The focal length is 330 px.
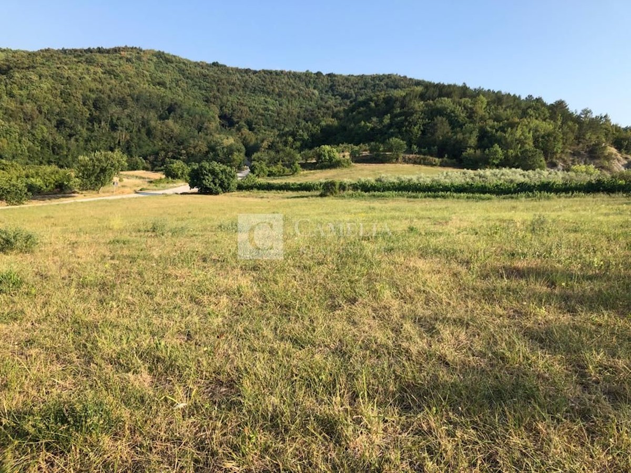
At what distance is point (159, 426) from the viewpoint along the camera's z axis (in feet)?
7.41

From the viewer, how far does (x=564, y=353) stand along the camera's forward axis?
2926 millimetres

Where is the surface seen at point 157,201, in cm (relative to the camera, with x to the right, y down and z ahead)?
(-1665, -368, 3525)

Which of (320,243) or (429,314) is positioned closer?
(429,314)

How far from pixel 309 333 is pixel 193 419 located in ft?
4.62

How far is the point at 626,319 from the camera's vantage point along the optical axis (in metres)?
3.52

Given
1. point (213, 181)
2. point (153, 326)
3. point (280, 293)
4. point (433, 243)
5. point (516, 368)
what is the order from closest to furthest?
point (516, 368)
point (153, 326)
point (280, 293)
point (433, 243)
point (213, 181)

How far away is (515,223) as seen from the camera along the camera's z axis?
10734 mm

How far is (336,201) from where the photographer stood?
30.0 metres

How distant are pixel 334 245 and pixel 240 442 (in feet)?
19.4

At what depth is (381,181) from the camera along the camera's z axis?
41.8 meters

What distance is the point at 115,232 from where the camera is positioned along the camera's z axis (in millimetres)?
11586

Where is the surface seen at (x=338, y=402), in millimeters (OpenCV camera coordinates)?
(163, 1181, 2383)

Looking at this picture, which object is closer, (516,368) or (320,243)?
(516,368)

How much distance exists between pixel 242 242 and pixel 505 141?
86250 millimetres

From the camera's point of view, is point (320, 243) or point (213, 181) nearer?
point (320, 243)

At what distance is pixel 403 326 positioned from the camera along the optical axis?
3.56 metres

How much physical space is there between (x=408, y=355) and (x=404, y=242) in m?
5.17

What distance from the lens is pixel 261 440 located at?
2113 mm

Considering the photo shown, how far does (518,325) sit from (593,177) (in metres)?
38.7

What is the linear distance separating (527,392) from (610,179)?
117 feet

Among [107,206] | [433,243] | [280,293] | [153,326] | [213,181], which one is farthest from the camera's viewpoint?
[213,181]

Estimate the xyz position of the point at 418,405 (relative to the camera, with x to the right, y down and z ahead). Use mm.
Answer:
(741, 1217, 2400)
